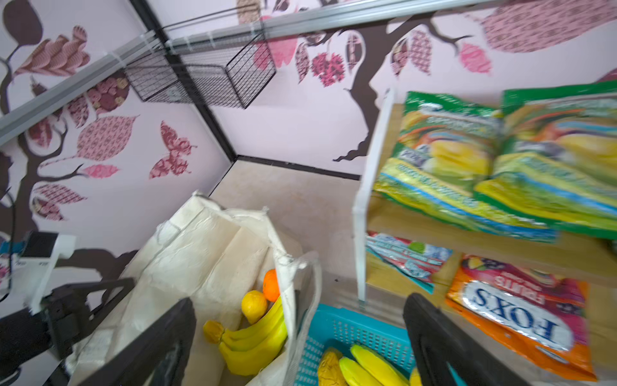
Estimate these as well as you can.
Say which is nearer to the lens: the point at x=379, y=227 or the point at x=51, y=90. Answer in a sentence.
The point at x=379, y=227 is closer.
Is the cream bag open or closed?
open
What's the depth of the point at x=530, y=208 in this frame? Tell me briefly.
Estimated at 155 mm.
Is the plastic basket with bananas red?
no, it's blue
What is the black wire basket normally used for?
holding or storing items
